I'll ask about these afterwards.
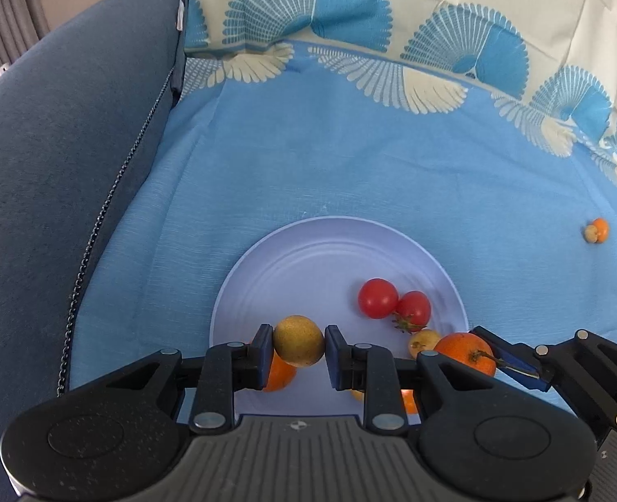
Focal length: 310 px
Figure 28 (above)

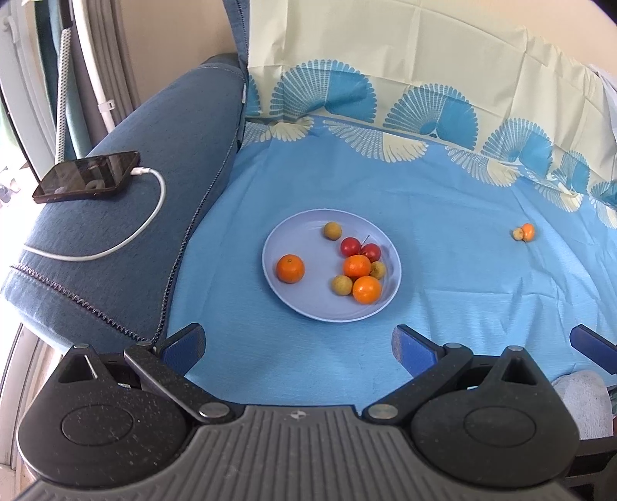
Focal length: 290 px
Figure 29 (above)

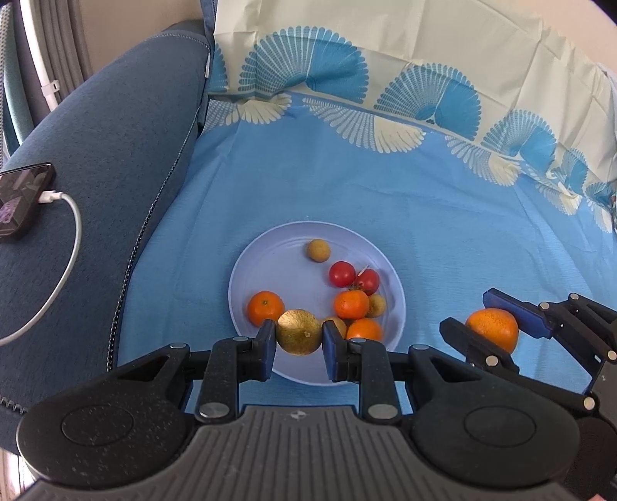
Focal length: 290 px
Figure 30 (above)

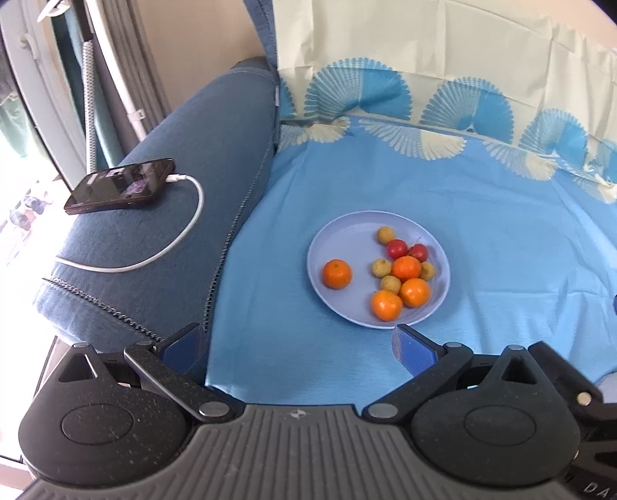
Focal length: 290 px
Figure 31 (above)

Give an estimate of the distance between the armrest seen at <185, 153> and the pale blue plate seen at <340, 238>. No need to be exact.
0.25 m
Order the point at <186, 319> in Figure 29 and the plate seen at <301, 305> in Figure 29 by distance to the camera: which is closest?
the point at <186, 319> in Figure 29
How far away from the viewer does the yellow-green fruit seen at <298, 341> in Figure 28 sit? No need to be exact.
0.13 m
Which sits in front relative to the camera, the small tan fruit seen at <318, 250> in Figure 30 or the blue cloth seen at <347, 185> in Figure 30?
the small tan fruit
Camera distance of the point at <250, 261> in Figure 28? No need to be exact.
0.22 m
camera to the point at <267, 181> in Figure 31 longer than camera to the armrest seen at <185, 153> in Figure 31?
yes
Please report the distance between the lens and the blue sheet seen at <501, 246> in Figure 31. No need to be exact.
0.39 m
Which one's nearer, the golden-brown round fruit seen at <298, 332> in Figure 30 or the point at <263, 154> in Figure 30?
the golden-brown round fruit seen at <298, 332> in Figure 30
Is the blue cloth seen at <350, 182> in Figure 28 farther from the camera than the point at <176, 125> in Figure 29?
no
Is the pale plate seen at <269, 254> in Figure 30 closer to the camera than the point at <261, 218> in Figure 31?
yes
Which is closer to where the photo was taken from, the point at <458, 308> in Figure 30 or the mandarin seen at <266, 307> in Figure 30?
the mandarin seen at <266, 307> in Figure 30
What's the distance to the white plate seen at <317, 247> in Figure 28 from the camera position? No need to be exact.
0.25 m
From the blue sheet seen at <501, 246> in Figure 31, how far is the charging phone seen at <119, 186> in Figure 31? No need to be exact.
0.56 m
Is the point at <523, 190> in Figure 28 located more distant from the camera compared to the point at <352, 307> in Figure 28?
yes
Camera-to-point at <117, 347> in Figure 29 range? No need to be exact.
0.23 m
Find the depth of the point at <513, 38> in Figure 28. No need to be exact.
0.34 m
